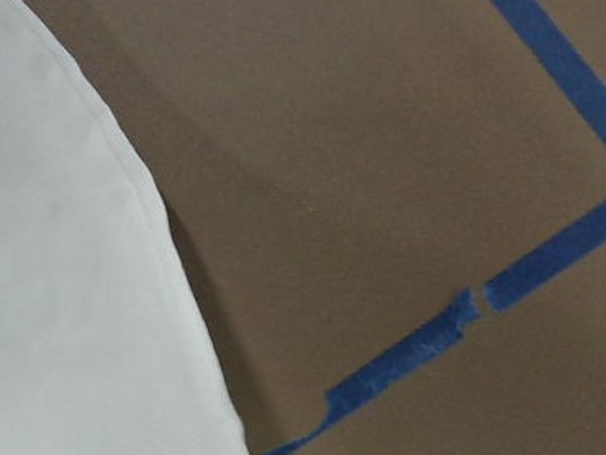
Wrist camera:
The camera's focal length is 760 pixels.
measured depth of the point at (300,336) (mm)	246
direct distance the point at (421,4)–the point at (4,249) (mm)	156
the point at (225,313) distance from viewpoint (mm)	250
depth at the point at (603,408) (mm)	234
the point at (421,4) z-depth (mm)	250
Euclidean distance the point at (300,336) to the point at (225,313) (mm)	26
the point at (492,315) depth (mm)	240
